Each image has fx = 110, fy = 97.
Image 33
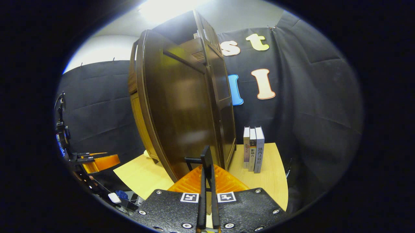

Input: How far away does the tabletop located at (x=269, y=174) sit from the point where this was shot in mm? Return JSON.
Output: {"estimate_mm": 386}
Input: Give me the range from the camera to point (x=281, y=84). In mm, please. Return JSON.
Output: {"estimate_mm": 690}
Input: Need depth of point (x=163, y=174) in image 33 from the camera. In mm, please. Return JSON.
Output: {"estimate_mm": 551}
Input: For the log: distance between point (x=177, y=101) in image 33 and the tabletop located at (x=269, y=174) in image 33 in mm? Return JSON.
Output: {"estimate_mm": 553}
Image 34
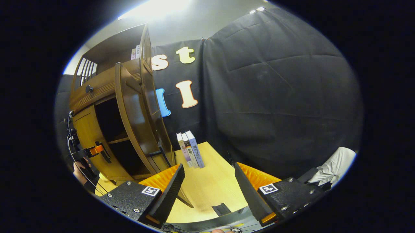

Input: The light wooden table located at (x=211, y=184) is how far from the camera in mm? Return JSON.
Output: {"estimate_mm": 428}
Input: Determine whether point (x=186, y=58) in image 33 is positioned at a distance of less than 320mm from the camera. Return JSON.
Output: {"estimate": true}
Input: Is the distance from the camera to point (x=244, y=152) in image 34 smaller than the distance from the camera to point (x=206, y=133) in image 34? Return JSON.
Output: {"estimate": true}
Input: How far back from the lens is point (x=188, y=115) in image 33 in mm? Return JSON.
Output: {"estimate_mm": 191}
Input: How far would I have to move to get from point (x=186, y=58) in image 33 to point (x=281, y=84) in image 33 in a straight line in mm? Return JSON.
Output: {"estimate_mm": 872}
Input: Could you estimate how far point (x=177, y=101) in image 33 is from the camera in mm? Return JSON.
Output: {"estimate_mm": 159}
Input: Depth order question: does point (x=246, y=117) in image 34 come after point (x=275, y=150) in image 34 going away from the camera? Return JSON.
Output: {"estimate": true}
